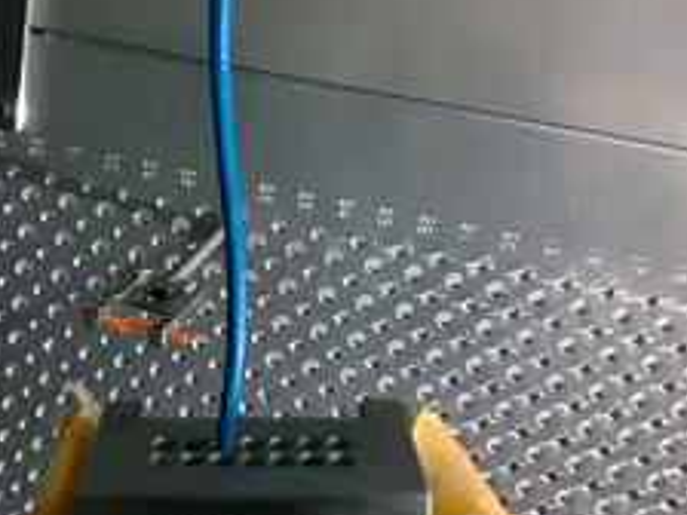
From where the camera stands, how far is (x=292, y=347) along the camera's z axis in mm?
477

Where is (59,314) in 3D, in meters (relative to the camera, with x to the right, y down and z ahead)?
(-0.151, 0.030, 0.480)

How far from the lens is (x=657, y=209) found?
0.45m

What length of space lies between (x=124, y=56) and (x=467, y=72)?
16.3 cm

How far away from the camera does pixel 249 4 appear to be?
43.9 cm

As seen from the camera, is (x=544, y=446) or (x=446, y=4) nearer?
(x=446, y=4)

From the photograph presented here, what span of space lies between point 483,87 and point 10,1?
0.23 metres

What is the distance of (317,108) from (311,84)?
1.2 centimetres

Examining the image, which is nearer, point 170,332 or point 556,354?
point 170,332

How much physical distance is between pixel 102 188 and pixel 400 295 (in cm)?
16.0

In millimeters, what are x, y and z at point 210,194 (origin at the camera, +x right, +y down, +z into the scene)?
(-67, -32, 461)

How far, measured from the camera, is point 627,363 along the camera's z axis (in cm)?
46.9

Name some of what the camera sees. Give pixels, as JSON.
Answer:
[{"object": "cable", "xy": [228, 203]}, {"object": "black perforated block", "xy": [259, 476]}]

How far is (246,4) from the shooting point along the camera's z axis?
0.44 metres

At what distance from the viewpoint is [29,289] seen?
47.7 cm

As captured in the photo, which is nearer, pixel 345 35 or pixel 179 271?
pixel 179 271

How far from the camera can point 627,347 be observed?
0.47 m

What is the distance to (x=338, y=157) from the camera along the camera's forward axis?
454 millimetres
